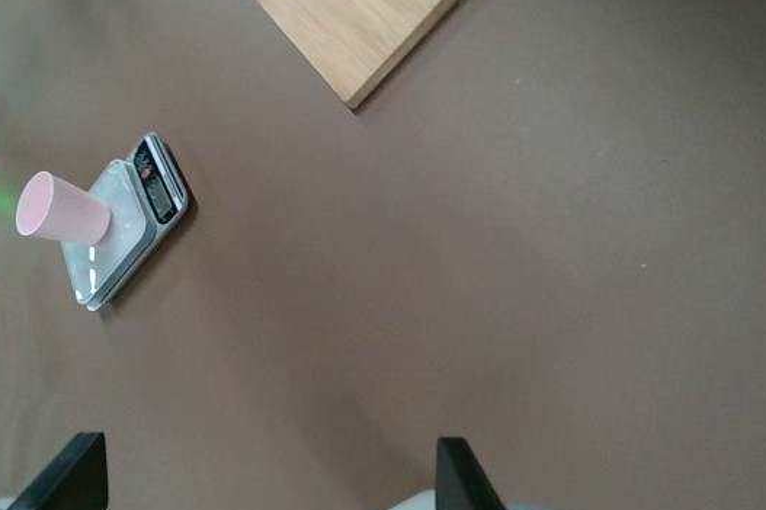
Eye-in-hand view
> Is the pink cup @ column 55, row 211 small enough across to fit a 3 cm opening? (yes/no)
no
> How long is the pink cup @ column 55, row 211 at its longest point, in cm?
10.5 cm
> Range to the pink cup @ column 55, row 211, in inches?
24.2 in
